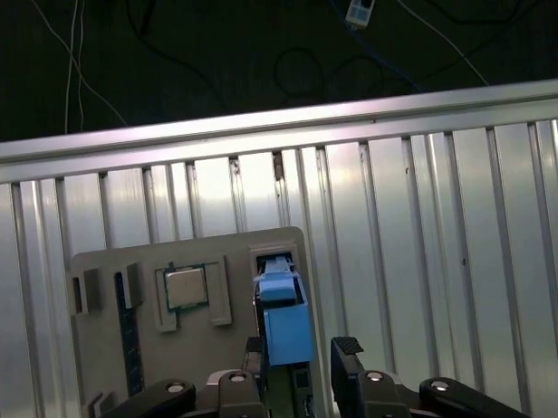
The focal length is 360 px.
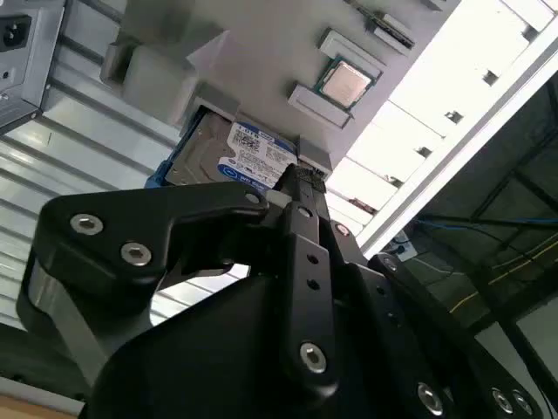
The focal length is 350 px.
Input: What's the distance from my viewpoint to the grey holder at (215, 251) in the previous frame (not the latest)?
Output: Estimated at 0.317 metres.
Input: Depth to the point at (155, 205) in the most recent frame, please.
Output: The depth is 0.088 metres.
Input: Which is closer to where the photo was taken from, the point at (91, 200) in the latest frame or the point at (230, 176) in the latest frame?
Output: Closer: the point at (91, 200) in the latest frame
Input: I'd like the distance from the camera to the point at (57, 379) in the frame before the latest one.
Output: I'd estimate 0.318 metres.
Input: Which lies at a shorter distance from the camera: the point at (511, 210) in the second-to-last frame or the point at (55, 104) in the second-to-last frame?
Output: Should be the point at (511, 210) in the second-to-last frame.
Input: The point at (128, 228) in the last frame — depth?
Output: About 0.077 metres.
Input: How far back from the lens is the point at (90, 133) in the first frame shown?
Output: Estimated at 0.326 metres.
